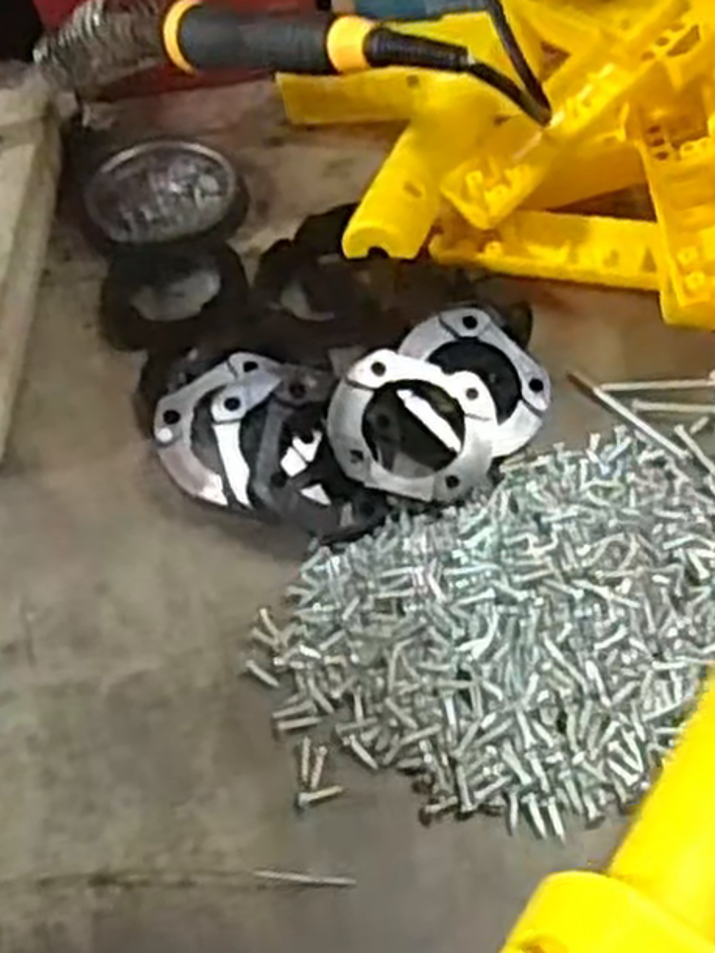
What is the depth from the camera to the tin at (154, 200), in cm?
50.6
